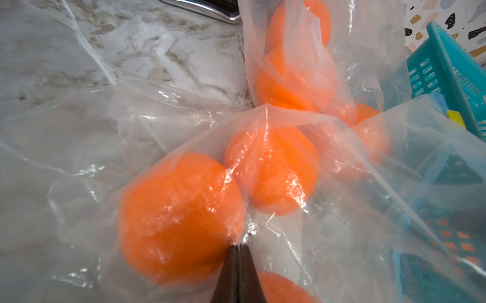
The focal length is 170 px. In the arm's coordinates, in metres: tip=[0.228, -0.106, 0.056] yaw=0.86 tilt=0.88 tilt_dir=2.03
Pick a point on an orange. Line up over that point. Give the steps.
Orange: pixel (181, 213)
Going straight down, the gripper lands at: (215, 243)
Gap right in the image ≈ -0.033 m
Gap up in the image ≈ 0.020 m
Image right, in the arm's axes = (cos(yaw), sin(yaw)) = (cos(0.86), sin(0.86)) = (0.652, 0.758)
Image up, in the arm's axes = (-sin(yaw), cos(yaw)) = (-0.758, 0.652)
Move = gap right × image right + gap up × image up = -0.033 × (0.652, 0.758) + 0.020 × (-0.758, 0.652) = (-0.037, -0.012) m
Goal = tip + move = (0.228, -0.106) + (-0.037, -0.012) = (0.191, -0.118) m
Distance to move = √((-0.037)² + (-0.012)²) = 0.039 m
Lined up before the move (within 0.02 m)? 0.039 ≥ 0.02, so no
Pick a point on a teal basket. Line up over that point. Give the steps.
Teal basket: pixel (439, 64)
Going straight down, the gripper lands at: (215, 243)
Gap right in the image ≈ 0.230 m
Gap up in the image ≈ 0.174 m
Image right, in the arm's axes = (cos(yaw), sin(yaw)) = (cos(0.86), sin(0.86)) = (0.652, 0.758)
Image up, in the arm's axes = (-sin(yaw), cos(yaw)) = (-0.758, 0.652)
Move = gap right × image right + gap up × image up = 0.230 × (0.652, 0.758) + 0.174 × (-0.758, 0.652) = (0.018, 0.288) m
Goal = tip + move = (0.228, -0.106) + (0.018, 0.288) = (0.246, 0.182) m
Distance to move = √(0.018² + 0.288²) = 0.289 m
Lined up before the move (within 0.02 m)? 0.289 ≥ 0.02, so no
